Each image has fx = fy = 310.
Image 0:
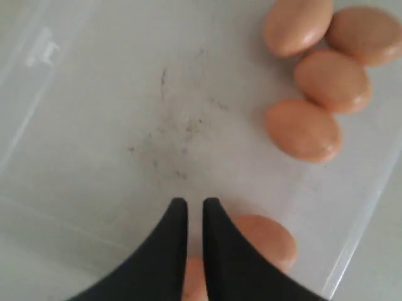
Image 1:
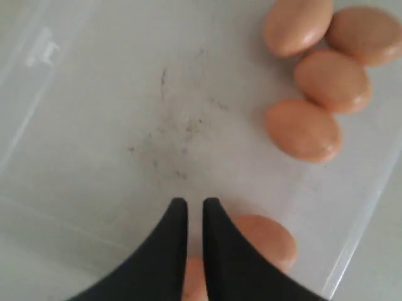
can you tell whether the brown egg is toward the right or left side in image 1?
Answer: right
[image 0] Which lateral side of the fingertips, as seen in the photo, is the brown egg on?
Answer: right
